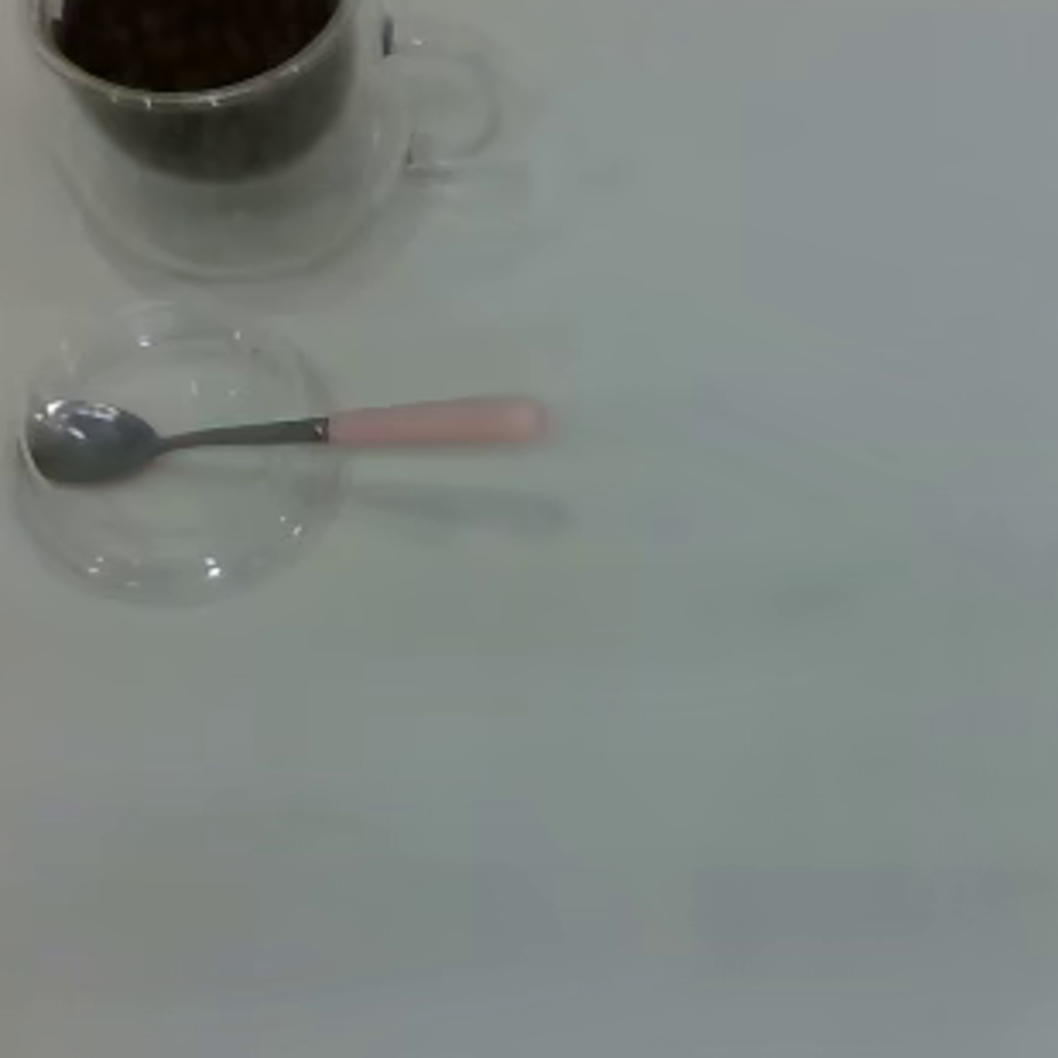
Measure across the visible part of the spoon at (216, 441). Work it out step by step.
True span ~ 13.2 cm
Edges: (25, 441), (522, 441)
Span in pixels = 522 - 25 = 497 px
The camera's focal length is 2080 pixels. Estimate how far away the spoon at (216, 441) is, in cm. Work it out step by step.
Depth = focal length * true span / span in pixels = 2080 * 13.2 / 497 = 55.2 cm
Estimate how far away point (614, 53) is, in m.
0.627
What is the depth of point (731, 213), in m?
0.598
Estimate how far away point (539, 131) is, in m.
0.612
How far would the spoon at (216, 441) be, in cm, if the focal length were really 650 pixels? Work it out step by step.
Depth = focal length * true span / span in pixels = 650 * 13.2 / 497 = 17.3 cm
